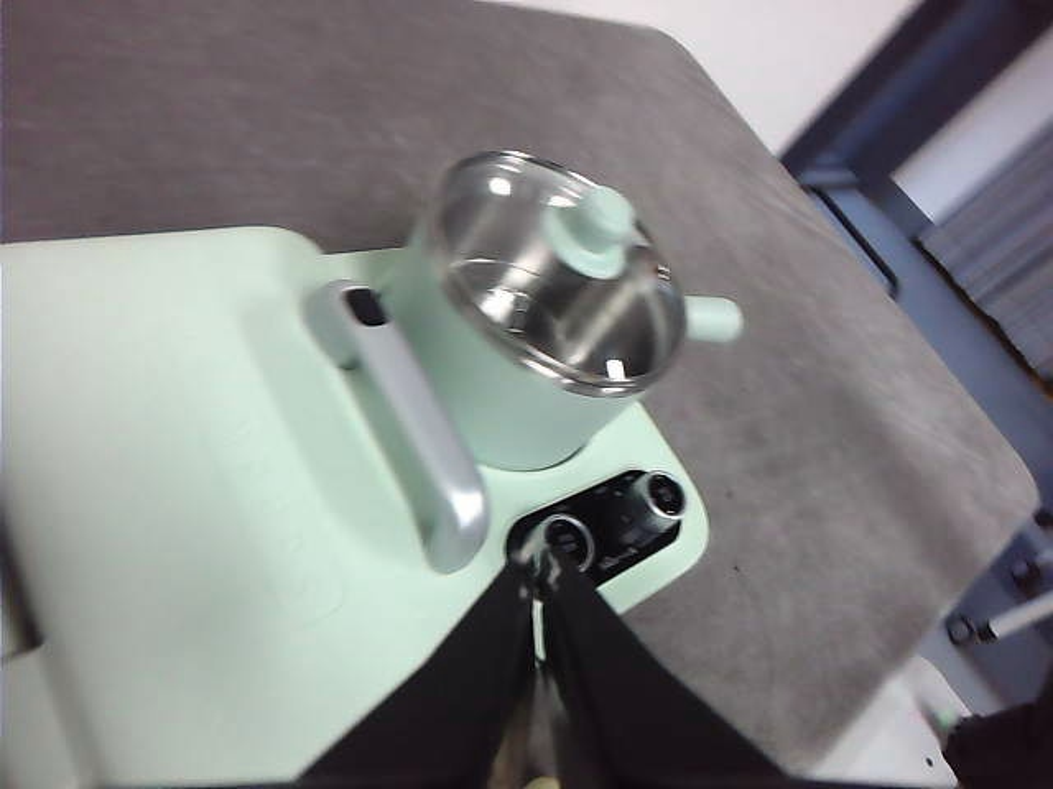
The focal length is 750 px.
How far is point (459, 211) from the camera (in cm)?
40.0
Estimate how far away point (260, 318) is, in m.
0.353
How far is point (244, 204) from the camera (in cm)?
50.3
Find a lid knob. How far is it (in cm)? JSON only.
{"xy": [589, 230], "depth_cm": 36.6}
